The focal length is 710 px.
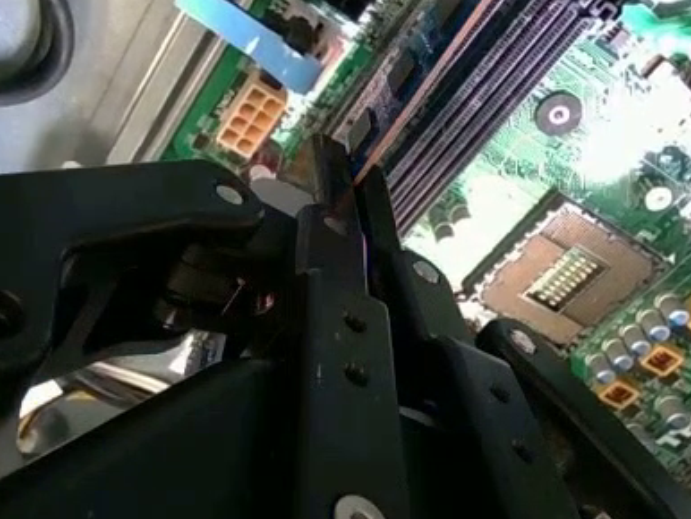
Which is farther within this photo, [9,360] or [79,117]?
[79,117]

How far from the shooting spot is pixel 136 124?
0.19 m

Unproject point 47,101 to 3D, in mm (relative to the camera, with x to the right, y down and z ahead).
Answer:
(-84, -44, 191)

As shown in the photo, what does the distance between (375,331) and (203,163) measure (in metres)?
0.04

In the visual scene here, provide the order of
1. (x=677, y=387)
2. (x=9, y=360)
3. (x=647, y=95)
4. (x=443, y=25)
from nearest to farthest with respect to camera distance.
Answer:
(x=9, y=360), (x=443, y=25), (x=647, y=95), (x=677, y=387)

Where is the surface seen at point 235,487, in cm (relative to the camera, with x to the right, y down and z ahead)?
(-1.1, 2.2, 7.0)

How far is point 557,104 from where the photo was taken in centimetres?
18.0

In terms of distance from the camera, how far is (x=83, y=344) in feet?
0.32

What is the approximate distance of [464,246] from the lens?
207 mm

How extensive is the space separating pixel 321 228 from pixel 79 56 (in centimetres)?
10.7

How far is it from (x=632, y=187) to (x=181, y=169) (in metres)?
0.14

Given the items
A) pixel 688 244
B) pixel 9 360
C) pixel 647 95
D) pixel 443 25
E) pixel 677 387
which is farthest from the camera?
pixel 677 387

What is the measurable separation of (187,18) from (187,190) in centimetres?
9.1

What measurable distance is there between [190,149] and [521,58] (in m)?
0.09

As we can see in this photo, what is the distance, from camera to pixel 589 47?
17.2cm

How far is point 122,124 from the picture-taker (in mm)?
195

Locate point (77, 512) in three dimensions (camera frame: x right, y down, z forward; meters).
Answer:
(-0.022, 0.021, 0.059)

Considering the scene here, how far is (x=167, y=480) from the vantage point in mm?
67

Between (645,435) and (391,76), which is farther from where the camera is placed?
(645,435)

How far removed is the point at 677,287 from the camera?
8.60 inches

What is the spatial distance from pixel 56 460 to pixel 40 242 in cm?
2.6

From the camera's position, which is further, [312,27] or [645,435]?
[645,435]

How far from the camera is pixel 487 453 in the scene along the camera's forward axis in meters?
0.08
